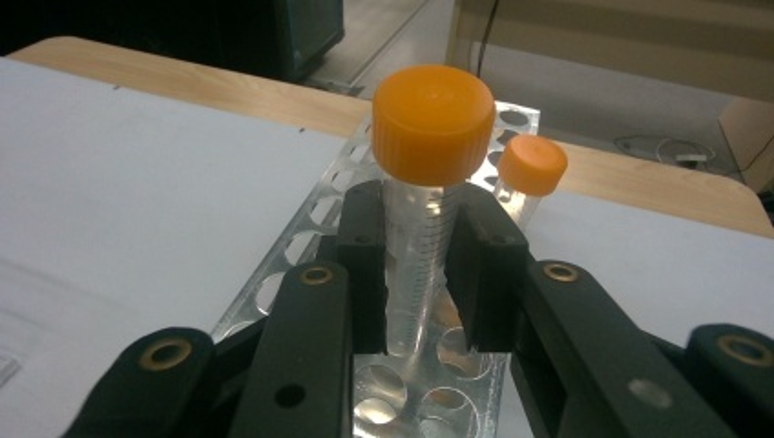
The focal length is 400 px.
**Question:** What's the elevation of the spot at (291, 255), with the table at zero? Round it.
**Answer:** 0.07 m.

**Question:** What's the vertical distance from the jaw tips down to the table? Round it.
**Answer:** 0.12 m.

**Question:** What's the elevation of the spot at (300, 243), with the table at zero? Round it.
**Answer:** 0.07 m.

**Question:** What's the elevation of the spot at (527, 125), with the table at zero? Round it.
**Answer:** 0.07 m.

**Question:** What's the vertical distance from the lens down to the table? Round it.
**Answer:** 0.20 m.

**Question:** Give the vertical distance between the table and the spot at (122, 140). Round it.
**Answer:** 0.00 m.

